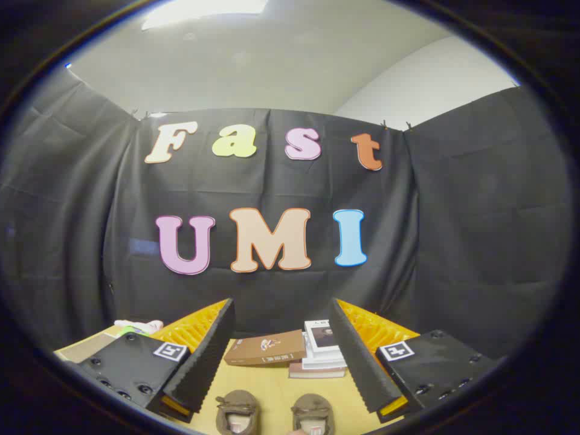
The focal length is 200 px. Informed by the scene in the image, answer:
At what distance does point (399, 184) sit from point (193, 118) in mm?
1402

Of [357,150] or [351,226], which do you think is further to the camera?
[357,150]

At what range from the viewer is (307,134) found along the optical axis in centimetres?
112.4

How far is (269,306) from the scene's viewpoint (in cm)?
84.0

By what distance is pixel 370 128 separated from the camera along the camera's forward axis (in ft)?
3.94

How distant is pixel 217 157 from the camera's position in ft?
3.26

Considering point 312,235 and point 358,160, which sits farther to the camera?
point 358,160

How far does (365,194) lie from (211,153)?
90.4 cm

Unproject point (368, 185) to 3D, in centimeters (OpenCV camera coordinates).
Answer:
(45.2, -21.4, 107.6)

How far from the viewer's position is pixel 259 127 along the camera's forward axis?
1.09 m

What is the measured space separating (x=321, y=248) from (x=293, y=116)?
0.97 metres

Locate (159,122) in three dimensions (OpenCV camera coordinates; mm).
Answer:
(-896, -770, 1000)

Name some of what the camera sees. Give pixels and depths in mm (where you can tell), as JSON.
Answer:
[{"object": "brown book", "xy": [265, 349], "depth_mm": 502}, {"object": "table", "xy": [272, 393]}]

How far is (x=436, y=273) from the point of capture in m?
0.81

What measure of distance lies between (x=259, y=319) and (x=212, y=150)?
1.05m

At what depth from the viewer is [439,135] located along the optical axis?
2.753ft

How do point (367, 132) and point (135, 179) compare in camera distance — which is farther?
point (367, 132)

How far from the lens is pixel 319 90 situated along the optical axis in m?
2.20
